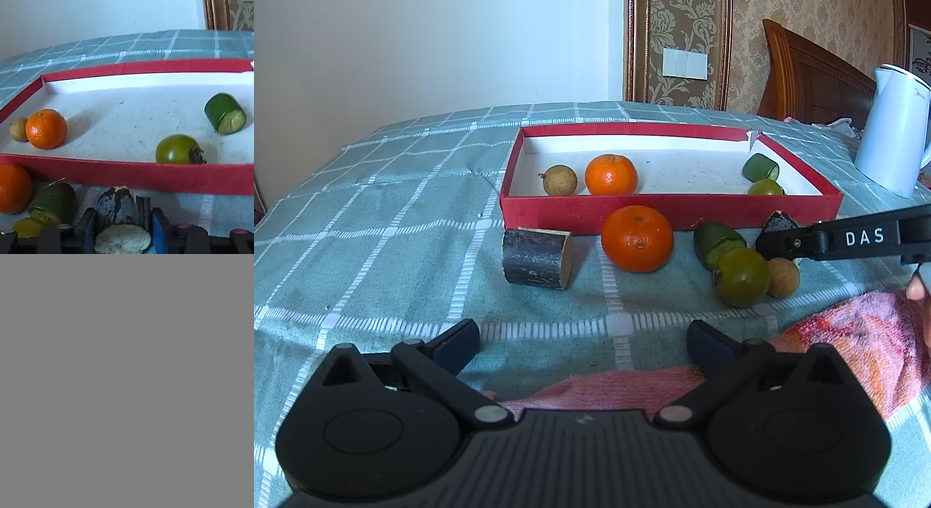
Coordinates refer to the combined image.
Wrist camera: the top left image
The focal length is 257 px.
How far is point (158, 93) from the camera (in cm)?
30.6
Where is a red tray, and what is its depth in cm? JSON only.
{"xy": [194, 180], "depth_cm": 16.7}
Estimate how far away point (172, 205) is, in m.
0.178
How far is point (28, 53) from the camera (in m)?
0.695
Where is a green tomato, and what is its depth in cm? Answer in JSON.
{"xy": [177, 150], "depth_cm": 17.9}
